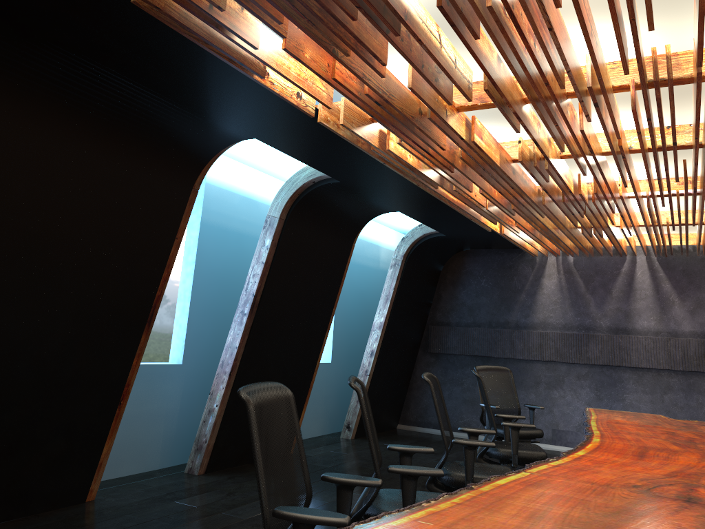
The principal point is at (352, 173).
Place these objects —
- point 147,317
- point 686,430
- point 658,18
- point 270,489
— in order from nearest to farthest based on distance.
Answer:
point 270,489
point 658,18
point 147,317
point 686,430

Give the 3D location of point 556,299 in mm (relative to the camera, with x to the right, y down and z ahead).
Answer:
(3262, 2014, 9649)

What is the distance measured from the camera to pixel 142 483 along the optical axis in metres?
5.69

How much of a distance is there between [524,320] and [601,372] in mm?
1345

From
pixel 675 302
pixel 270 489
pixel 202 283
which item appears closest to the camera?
pixel 270 489

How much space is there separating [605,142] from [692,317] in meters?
5.12

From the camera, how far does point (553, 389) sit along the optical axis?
30.6 ft

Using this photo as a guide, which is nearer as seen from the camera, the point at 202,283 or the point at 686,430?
the point at 686,430

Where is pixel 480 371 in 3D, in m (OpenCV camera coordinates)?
(1.56, 2.40, 7.35)

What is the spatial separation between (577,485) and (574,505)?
0.42m

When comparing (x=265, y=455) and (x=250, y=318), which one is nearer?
(x=265, y=455)

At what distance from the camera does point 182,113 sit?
15.2 ft

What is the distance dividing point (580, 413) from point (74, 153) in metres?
8.12

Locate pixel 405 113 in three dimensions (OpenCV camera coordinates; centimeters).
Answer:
(35, -41, 405)

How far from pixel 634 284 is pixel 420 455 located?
4.13 meters

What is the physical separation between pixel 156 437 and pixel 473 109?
4773 mm

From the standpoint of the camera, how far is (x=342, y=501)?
285cm

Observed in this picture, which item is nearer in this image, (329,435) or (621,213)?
(621,213)

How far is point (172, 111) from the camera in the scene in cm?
458

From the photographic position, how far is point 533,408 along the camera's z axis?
23.3 ft

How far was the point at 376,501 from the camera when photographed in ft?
11.1

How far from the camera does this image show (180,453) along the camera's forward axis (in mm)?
6592

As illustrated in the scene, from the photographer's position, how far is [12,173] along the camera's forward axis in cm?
397
